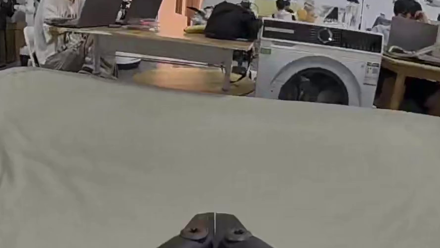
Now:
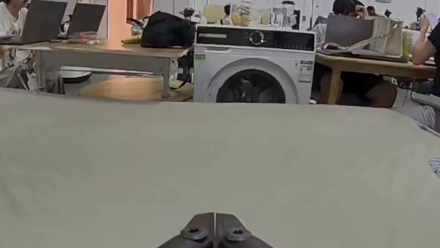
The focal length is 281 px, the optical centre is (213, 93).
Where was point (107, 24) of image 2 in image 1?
[161, 12]
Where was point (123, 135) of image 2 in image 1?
[196, 129]
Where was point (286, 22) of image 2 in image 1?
[352, 21]
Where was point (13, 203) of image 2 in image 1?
[82, 202]
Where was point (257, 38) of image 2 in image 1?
[325, 36]
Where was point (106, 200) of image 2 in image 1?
[192, 203]
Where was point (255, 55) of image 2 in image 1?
[322, 53]
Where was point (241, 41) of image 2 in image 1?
[308, 38]
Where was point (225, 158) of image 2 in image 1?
[309, 162]
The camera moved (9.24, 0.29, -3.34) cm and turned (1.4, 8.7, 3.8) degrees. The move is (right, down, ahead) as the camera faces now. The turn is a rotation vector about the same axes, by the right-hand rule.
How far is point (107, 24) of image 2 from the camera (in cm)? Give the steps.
In image 1: (161, 12)
Lens distortion: too large to triangulate
Depth ≈ 603.0 cm
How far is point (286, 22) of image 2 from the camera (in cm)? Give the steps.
In image 1: (352, 21)
Lens distortion: too large to triangulate
Depth ≈ 147.1 cm
